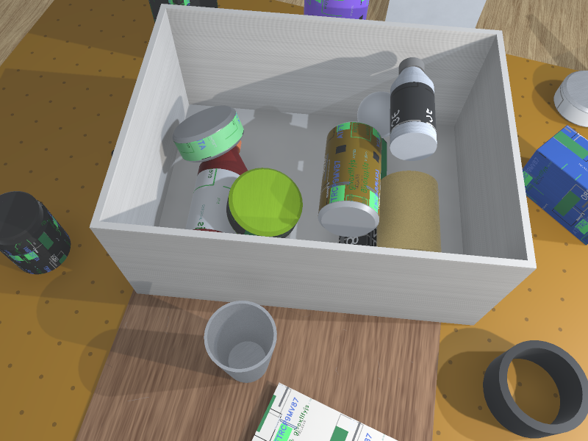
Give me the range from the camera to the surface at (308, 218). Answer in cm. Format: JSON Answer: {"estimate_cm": 65.9}
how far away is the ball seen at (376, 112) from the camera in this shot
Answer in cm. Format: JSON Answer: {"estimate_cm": 60.5}
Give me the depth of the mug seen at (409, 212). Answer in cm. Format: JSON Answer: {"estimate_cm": 56.0}
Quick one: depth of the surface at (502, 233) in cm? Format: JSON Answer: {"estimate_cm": 51.7}
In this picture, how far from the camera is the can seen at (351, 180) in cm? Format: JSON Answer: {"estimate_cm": 53.9}
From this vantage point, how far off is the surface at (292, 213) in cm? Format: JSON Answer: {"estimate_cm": 57.3}
